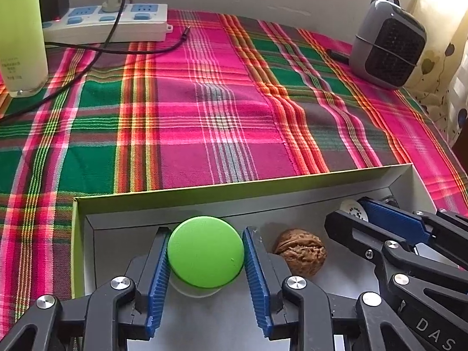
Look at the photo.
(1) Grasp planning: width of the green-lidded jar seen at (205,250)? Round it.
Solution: The green-lidded jar seen at (205,250): about 3 centimeters.
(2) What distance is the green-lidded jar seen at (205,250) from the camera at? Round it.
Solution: The green-lidded jar seen at (205,250) sits about 10 centimeters away.
